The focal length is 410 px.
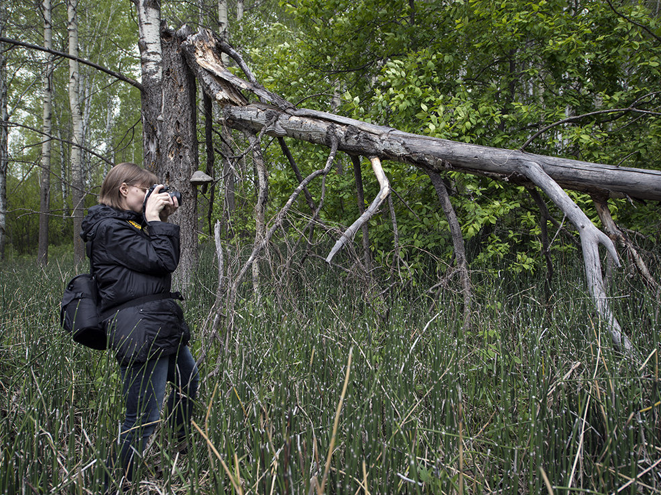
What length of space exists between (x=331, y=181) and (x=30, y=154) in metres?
23.7

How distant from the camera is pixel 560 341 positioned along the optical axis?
262 cm

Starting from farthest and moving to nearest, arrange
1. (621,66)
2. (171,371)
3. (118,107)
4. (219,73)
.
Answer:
(118,107)
(621,66)
(219,73)
(171,371)

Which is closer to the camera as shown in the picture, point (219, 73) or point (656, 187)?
point (656, 187)

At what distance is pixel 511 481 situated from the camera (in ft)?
5.46

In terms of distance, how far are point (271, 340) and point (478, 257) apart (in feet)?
7.92

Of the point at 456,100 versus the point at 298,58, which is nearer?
the point at 456,100

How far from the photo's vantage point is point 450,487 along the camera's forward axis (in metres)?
1.54

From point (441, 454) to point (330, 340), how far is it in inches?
40.7

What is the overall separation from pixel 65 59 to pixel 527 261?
13.8 metres

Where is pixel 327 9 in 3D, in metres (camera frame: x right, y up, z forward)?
(-0.04, 2.83, 4.83)

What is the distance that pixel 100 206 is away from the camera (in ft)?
5.89

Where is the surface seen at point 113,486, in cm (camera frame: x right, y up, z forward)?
(-87, -96, 162)

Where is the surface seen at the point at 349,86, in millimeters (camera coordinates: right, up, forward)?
(249, 2151, 5460)

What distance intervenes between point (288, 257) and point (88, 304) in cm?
123

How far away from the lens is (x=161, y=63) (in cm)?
368

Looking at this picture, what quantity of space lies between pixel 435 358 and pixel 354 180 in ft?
10.2

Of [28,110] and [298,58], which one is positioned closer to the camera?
[298,58]

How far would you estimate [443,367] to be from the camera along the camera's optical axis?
2.18 m

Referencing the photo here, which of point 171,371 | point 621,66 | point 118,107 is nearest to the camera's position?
point 171,371

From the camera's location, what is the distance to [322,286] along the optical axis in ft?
12.7

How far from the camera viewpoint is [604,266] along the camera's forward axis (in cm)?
371

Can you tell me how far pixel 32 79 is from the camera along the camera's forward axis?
13.9 m
